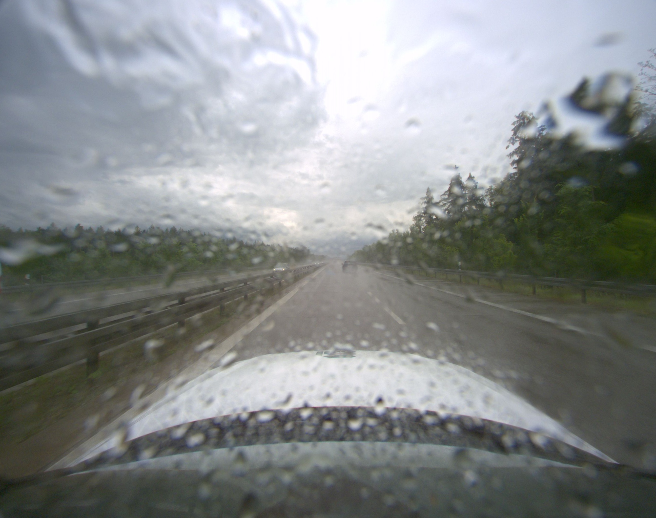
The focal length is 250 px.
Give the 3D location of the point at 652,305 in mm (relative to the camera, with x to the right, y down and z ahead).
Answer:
(9596, 1426, 7361)

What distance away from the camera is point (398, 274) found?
41057 millimetres

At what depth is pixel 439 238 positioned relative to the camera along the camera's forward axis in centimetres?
2730

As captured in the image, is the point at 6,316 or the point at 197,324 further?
the point at 6,316

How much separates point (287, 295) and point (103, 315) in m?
7.72

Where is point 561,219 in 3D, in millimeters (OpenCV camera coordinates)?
(11533, -1884, 12346)

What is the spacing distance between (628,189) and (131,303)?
176ft

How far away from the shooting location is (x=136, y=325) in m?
3.75

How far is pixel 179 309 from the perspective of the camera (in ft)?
16.0

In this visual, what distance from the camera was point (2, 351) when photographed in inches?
108

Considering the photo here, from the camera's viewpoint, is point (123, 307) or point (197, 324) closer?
point (123, 307)

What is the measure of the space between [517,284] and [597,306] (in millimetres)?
5092

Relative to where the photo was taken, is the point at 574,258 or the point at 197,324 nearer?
the point at 197,324

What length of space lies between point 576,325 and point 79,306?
16.6m

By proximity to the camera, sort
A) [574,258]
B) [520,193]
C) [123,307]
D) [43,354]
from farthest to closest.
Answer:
[520,193], [574,258], [123,307], [43,354]

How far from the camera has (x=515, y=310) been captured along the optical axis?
7.11m

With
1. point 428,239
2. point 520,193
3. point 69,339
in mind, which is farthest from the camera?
point 520,193

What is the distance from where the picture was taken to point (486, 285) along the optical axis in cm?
1449

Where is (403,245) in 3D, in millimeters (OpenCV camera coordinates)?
(11965, -1997, 41674)

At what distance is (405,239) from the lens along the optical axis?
122ft

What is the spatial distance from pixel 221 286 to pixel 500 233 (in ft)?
60.7

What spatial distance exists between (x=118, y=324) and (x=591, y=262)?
17.5 metres

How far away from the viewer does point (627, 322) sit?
5608 mm
